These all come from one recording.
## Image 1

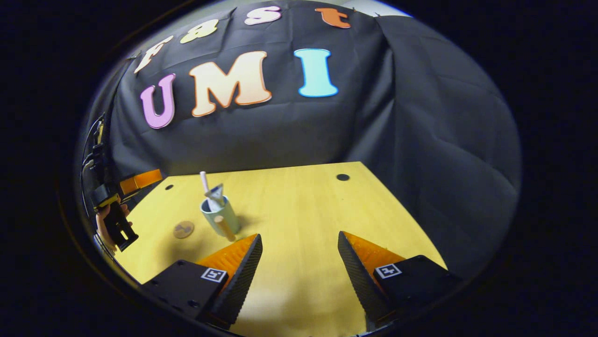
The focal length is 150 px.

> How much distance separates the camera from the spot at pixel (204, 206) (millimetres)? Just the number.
327
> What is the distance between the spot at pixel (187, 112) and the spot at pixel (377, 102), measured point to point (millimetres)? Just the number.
885
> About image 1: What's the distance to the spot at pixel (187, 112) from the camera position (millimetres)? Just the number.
478
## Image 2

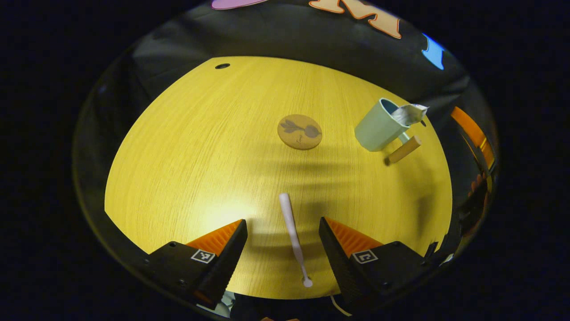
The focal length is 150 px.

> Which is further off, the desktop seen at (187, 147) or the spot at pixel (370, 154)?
spot at pixel (370, 154)
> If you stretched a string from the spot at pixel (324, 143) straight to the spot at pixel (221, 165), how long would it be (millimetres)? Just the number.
179
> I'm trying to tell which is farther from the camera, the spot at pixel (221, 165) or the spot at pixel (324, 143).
spot at pixel (324, 143)
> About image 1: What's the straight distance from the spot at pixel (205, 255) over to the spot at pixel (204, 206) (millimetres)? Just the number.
147
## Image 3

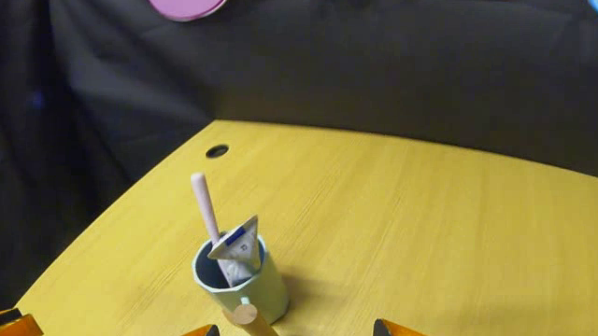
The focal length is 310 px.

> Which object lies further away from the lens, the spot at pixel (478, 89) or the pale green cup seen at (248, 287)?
spot at pixel (478, 89)
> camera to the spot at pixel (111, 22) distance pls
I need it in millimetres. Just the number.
510
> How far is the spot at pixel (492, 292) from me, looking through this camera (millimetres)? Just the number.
289
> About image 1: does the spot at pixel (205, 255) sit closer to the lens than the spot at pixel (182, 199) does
yep
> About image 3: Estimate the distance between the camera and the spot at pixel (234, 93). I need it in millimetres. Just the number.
600
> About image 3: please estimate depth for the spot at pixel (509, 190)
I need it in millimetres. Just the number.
432
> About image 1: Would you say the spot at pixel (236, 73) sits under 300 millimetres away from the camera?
nope
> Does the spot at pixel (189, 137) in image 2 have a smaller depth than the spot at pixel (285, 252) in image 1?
yep
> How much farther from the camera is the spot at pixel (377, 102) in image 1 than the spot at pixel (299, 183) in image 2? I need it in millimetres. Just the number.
374
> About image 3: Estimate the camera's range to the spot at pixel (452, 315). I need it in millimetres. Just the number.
280
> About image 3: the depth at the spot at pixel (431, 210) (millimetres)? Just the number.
437
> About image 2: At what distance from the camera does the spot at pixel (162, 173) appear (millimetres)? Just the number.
174
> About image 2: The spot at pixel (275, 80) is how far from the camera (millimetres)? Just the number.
311
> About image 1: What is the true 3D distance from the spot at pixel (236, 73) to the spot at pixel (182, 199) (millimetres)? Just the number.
628
